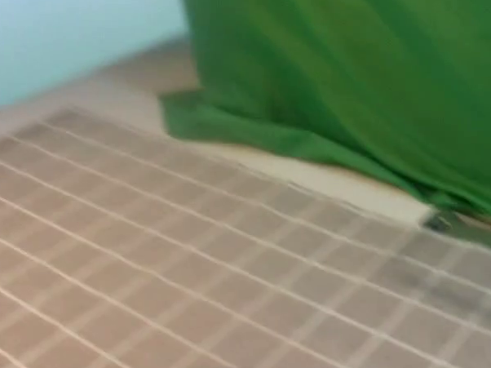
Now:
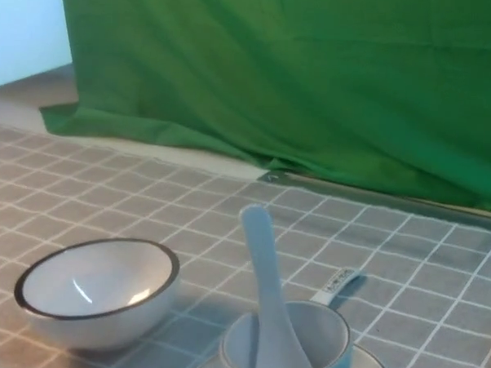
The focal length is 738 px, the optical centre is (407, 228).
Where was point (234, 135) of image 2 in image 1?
[390, 153]
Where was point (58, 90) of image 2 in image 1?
[177, 68]
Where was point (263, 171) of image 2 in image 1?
[426, 210]
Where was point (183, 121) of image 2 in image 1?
[326, 130]
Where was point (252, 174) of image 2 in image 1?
[412, 214]
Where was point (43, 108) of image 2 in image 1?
[162, 95]
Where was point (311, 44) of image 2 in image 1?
out of view
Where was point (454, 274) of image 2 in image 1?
out of view
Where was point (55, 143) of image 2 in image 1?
[173, 152]
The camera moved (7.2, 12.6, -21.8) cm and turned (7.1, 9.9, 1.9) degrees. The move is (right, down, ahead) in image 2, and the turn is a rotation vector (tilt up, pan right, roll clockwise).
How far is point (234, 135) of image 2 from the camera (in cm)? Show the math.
Same point in image 1: (390, 153)
Lens distortion: small
Without the rotation = (390, 153) rotated by (-7.1, -9.9, -1.9) degrees = (260, 247)
Disparity in y = 247 - 135 = 112 px
Pixels from centre = 247 - 228 = 19 px
Depth = (focal length * move down - pixels from centre * move ahead) / disparity = (738 * 12.6 - 19 * (-21.8)) / 112 = (9298.8 - (-414.2)) / 112 = 9713 / 112 = 86.7 cm
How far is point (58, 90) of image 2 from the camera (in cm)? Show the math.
Same point in image 1: (177, 68)
Lens distortion: small
Without the rotation = (177, 68) rotated by (-7.1, -9.9, -1.9) degrees = (29, 164)
Disparity in y = 164 - 90 = 74 px
Pixels from centre = 164 - 228 = -64 px
Depth = (focal length * move down - pixels from centre * move ahead) / disparity = (738 * 12.6 - (-64) * (-21.8)) / 74 = (9298.8 - 1395.2) / 74 = 7903.6 / 74 = 106.8 cm
